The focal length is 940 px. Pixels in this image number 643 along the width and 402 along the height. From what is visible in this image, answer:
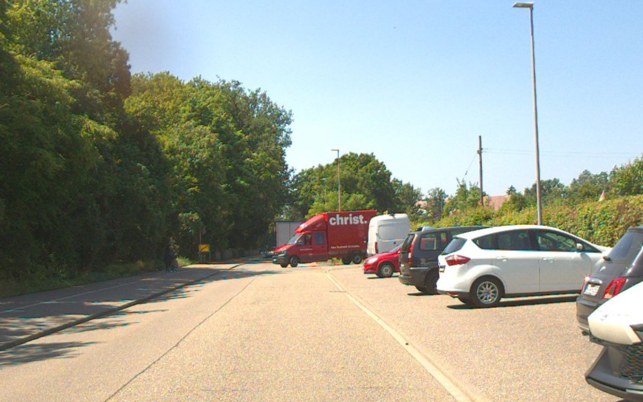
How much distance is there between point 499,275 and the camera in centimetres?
1943

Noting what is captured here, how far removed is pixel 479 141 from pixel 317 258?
1470 cm

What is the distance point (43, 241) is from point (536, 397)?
3330 cm

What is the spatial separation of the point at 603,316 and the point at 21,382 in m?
6.72

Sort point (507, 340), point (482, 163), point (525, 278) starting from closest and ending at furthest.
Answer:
1. point (507, 340)
2. point (525, 278)
3. point (482, 163)

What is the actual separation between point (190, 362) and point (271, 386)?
2.34 metres

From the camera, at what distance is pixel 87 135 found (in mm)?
39458

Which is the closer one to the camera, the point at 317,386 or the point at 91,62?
the point at 317,386

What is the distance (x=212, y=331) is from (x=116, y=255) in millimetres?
41337

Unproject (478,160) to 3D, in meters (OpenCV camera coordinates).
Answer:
(11.11, -2.73, 66.74)

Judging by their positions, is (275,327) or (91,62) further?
(91,62)

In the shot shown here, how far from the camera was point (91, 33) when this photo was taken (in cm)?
5084

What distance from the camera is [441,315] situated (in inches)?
693

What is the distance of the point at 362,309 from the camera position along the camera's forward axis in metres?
21.2

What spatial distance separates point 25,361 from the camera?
13156 mm

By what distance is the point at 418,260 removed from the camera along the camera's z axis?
25386 mm

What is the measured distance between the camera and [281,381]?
10069 mm

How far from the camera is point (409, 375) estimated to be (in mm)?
10526

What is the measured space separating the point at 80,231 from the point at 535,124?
24851 millimetres

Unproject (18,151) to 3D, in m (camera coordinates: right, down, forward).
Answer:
(-10.63, -1.65, 32.65)

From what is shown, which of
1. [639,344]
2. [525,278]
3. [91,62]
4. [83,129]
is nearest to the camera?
[639,344]

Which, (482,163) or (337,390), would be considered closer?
(337,390)

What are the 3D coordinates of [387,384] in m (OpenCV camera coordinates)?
(0.70, 1.85, 9.82)
